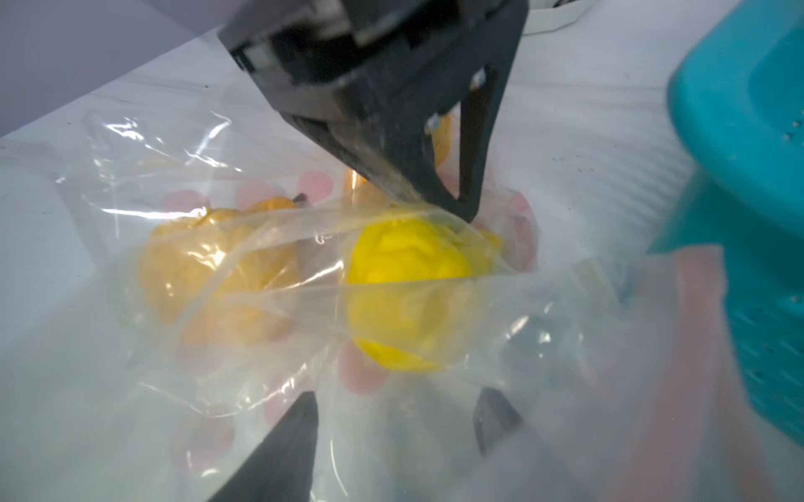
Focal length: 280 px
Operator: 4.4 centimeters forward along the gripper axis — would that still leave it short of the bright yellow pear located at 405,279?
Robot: No.
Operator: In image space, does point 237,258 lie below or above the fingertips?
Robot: Above.
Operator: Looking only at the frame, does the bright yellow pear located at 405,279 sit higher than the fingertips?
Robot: Yes.
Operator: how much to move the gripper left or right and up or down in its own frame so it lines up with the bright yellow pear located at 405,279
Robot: Right: 0.2 centimeters / up: 2.9 centimeters.
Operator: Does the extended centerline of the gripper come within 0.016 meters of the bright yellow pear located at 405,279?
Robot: No.
